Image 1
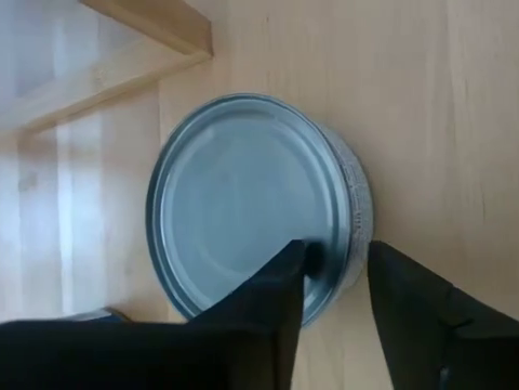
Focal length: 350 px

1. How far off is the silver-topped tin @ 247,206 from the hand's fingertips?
about 3.4 cm
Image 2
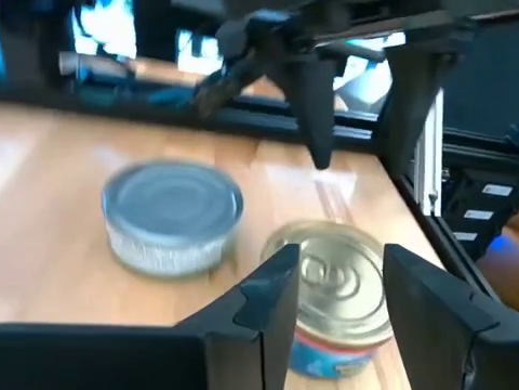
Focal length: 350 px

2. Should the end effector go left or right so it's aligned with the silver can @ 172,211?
left
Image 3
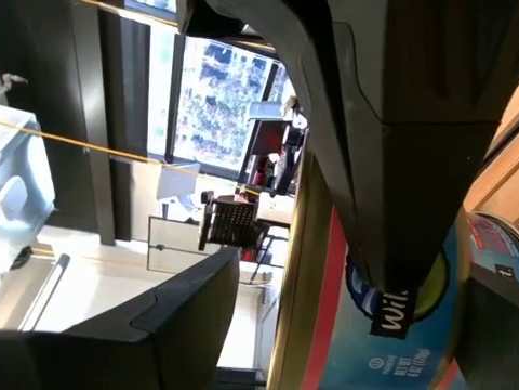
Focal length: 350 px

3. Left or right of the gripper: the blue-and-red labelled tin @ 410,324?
right
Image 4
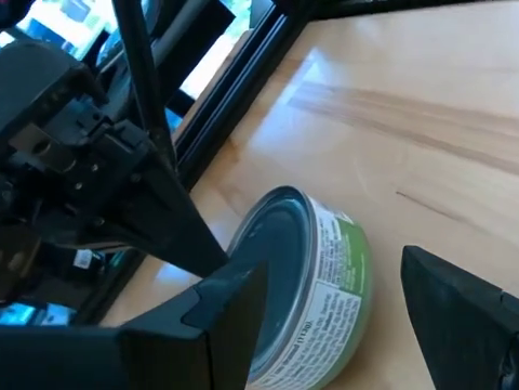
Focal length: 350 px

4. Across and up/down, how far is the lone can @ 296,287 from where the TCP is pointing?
1.3 cm to the left and 1.4 cm down
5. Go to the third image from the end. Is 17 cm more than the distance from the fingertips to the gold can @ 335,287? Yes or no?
yes
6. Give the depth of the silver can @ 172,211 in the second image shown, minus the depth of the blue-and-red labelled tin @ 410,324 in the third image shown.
12.7 cm
